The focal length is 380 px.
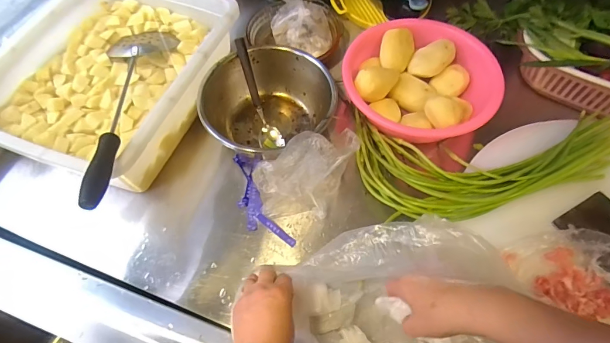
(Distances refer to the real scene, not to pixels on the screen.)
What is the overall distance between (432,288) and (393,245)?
91 millimetres

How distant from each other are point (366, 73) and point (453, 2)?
0.868 ft

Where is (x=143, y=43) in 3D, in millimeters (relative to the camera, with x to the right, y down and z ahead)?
(-257, -204, 600)

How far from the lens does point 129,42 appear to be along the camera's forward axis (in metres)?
0.603

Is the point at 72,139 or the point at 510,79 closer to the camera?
the point at 72,139

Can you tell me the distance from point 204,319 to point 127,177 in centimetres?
21.8

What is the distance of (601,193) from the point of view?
1.737 ft

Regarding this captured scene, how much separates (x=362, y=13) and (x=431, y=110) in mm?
291

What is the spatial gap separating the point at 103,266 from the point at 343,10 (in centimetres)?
63.8

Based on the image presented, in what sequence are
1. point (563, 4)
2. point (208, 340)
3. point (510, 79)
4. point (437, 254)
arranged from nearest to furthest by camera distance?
point (437, 254)
point (208, 340)
point (563, 4)
point (510, 79)

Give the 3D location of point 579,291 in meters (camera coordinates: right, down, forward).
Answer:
(0.336, 0.147, 0.462)

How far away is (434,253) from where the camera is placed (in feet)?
1.402

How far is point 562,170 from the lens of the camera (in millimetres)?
527

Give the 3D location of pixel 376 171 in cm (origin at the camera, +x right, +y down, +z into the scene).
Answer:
(11.1, 0.0, 58.5)

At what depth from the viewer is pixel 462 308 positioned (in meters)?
0.357

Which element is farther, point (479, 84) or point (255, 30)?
point (255, 30)

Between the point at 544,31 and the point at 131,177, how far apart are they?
663 mm

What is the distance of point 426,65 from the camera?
24.64 inches

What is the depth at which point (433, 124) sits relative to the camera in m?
0.580

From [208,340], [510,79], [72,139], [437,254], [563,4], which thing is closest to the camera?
[437,254]

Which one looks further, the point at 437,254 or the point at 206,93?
the point at 206,93

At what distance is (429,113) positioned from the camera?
22.66 inches

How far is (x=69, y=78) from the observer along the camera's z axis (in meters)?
0.581
